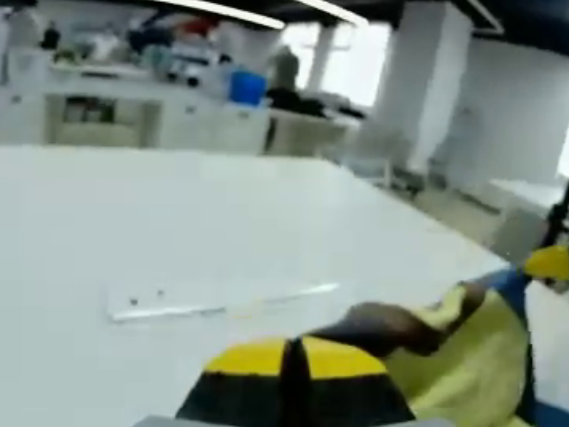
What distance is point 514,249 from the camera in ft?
5.70

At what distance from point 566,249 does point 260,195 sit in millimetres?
562

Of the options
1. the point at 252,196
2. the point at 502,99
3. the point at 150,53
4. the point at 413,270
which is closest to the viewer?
the point at 413,270

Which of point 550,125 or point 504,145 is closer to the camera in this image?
point 550,125

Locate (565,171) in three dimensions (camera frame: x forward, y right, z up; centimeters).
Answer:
(304.3, 340.4, 46.2)

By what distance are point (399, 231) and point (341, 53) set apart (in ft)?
17.56

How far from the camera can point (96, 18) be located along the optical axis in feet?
14.70

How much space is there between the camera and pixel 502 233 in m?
1.86

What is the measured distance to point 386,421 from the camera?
0.202ft

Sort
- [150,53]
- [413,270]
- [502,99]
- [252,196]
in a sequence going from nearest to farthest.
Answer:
[413,270]
[252,196]
[502,99]
[150,53]

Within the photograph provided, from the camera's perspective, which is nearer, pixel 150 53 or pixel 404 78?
pixel 404 78

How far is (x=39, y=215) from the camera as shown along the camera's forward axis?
0.41 m

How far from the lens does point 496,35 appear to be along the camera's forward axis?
3.59m

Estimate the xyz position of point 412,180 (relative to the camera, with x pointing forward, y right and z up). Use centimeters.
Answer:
(330.0, 130.9, 32.8)

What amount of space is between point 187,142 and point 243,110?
43.7cm

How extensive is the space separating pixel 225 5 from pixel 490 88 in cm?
473.2

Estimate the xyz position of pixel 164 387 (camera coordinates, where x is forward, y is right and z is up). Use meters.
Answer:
(0.234, -0.096, -0.141)

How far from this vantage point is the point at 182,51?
5182 millimetres

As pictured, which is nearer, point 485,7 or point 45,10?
point 485,7

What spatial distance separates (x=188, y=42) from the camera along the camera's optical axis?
17.114 ft

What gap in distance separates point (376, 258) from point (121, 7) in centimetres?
622.0

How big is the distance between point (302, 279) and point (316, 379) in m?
0.36

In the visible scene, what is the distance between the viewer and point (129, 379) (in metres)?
0.23
